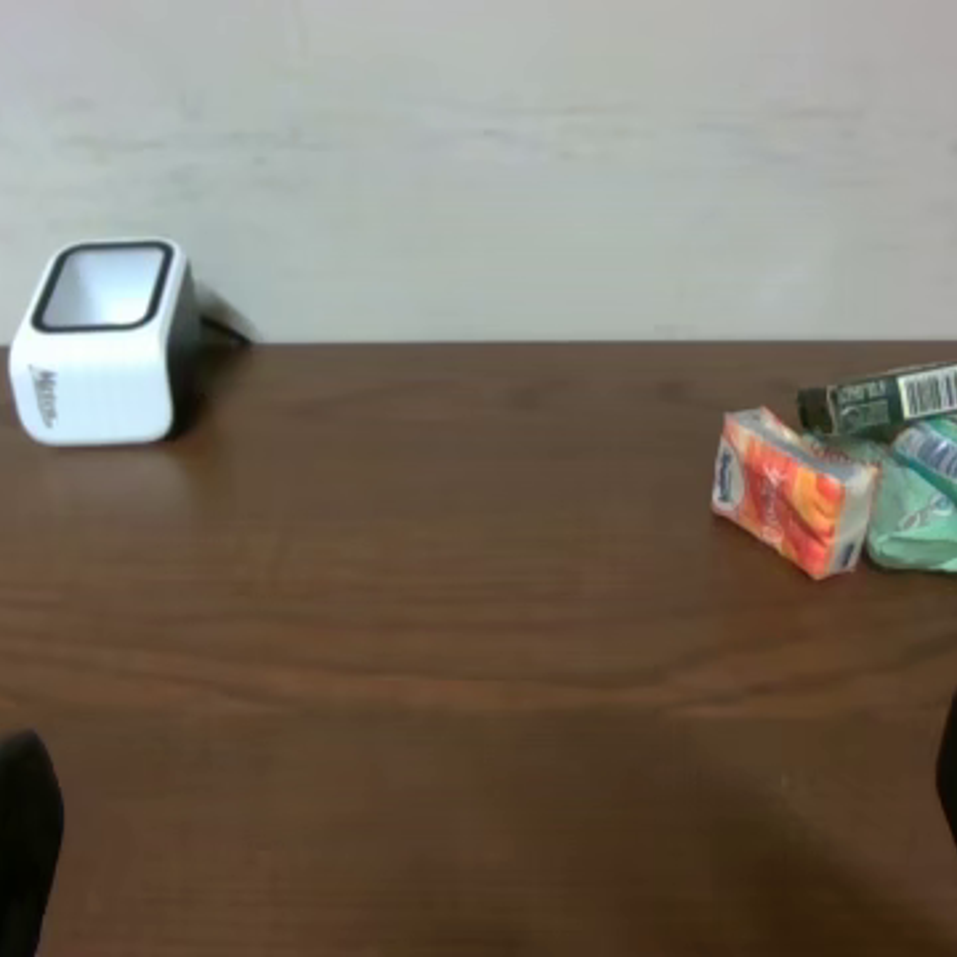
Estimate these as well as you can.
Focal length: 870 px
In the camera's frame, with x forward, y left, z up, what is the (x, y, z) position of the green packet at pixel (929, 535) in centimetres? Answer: (36.8, -19.4, -2.6)
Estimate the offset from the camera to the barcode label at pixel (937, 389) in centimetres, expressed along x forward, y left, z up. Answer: (38.6, -20.7, 3.8)
